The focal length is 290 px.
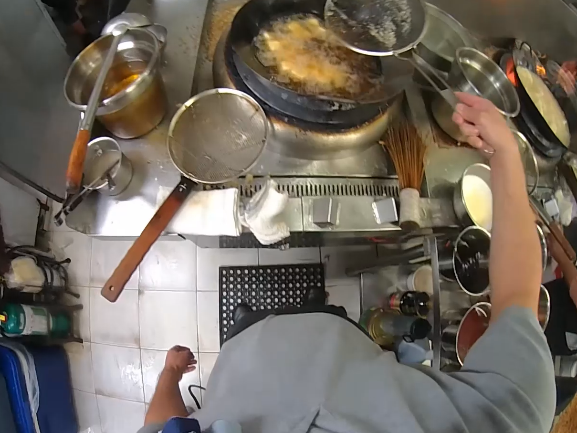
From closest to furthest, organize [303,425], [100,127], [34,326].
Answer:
[303,425] → [100,127] → [34,326]

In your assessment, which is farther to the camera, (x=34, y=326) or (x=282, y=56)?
(x=34, y=326)

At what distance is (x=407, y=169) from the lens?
65.9 centimetres

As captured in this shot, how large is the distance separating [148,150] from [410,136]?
0.66 meters

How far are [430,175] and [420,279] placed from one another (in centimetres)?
56.7

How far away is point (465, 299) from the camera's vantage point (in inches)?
25.70

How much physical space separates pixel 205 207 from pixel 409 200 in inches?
17.47

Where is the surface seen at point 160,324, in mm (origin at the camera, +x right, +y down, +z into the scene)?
(-588, 509, 1207)

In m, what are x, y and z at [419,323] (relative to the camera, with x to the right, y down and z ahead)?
(0.477, 0.382, 0.929)

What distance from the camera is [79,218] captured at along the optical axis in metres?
0.56

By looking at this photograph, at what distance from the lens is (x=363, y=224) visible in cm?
64.7

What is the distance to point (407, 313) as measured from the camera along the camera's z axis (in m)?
0.99

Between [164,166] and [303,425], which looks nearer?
[303,425]

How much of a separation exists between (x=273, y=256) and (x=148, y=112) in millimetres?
906

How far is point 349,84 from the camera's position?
23.88 inches

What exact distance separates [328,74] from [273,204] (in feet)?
1.07

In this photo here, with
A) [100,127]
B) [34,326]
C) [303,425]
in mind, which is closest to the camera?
[303,425]

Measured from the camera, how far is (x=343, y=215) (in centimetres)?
64.0

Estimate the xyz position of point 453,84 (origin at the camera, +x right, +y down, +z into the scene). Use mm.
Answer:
(446, -343, 630)

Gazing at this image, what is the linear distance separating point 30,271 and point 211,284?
0.84 meters

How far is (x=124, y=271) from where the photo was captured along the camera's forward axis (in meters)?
0.49

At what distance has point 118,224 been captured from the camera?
0.58 metres
